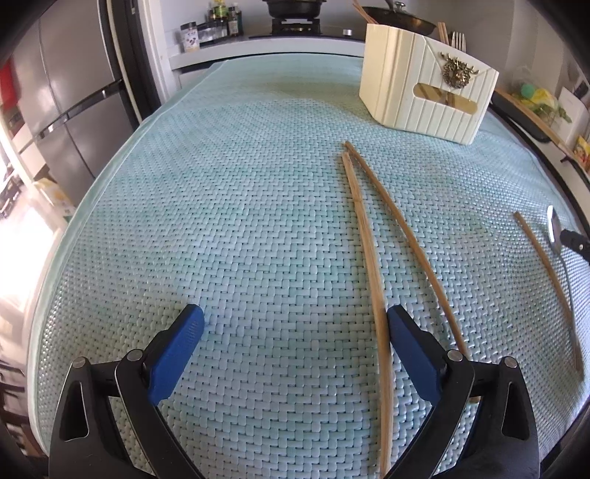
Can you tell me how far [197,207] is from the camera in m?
0.158

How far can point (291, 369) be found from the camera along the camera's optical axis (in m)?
0.098

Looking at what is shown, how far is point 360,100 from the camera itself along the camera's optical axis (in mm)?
276

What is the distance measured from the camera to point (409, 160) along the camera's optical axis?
19.0cm

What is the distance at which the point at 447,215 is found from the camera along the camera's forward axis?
0.496 ft

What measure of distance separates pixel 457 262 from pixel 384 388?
9.8cm

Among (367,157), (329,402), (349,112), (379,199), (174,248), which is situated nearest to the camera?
(329,402)

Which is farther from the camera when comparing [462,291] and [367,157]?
[367,157]

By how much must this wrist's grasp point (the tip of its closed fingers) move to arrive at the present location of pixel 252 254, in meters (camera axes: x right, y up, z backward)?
(-0.025, 0.029, -0.005)

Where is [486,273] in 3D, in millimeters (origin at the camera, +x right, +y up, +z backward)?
(141, -21, -120)

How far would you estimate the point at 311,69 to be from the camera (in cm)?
38.1

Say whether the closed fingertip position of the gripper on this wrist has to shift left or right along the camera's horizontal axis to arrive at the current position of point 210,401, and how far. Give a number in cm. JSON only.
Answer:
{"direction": "left", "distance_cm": 4.1}

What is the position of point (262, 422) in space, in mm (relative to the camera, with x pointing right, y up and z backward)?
(-15, -84, -82)

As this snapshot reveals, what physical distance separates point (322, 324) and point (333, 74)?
1.521 ft

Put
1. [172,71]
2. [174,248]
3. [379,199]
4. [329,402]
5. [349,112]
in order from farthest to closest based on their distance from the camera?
[172,71] → [349,112] → [379,199] → [174,248] → [329,402]

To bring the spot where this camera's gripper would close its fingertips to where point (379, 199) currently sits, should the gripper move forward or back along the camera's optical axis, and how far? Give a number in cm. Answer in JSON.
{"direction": "forward", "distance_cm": 3.0}

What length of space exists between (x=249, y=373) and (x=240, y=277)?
0.054m

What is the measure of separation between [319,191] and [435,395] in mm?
147

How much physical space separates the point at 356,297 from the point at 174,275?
0.357 ft

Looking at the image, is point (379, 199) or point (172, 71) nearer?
point (379, 199)

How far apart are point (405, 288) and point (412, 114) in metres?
0.206

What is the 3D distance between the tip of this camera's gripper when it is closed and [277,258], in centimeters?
2.8

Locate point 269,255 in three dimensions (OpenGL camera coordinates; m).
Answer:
(-0.014, -0.007, -0.135)

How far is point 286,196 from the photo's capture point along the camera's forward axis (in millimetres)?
163

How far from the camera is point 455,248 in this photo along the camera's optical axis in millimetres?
134

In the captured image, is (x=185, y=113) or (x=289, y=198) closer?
(x=289, y=198)

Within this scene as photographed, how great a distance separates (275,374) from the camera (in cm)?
9.7
